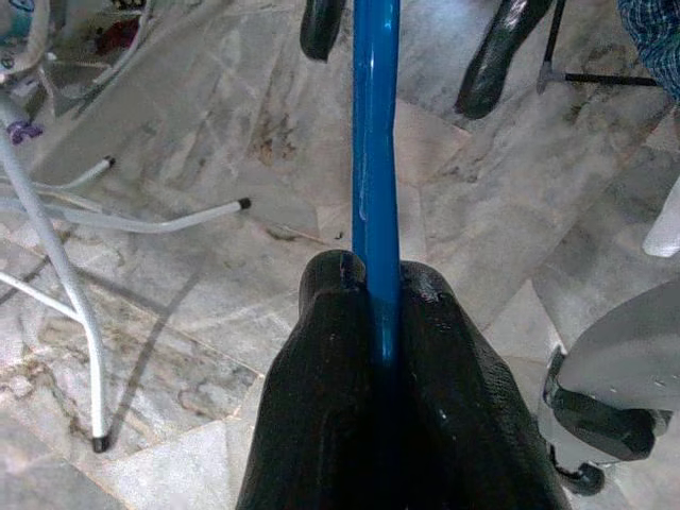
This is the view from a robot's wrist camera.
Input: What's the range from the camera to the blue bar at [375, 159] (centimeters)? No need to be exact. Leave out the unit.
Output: 9
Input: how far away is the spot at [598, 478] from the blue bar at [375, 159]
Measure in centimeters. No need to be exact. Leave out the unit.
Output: 72
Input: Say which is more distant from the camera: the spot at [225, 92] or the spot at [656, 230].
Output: spot at [225, 92]
